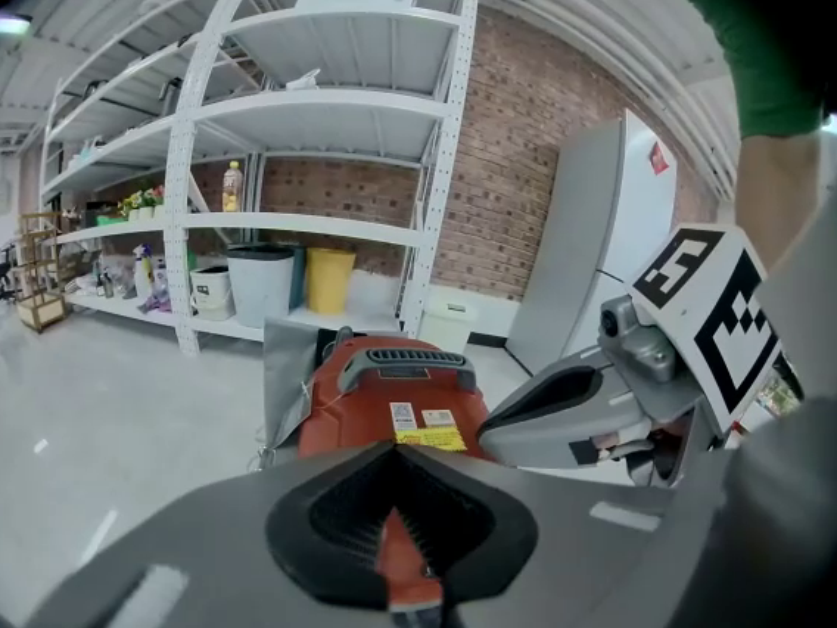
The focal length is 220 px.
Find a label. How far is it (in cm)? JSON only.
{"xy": [436, 419], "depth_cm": 19.6}
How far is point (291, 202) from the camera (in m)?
1.157
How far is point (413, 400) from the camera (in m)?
0.212
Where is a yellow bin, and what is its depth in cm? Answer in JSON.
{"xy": [327, 267], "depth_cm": 91.3}
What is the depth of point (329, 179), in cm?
111.2
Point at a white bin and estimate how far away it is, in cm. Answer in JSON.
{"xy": [448, 322], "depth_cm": 74.7}
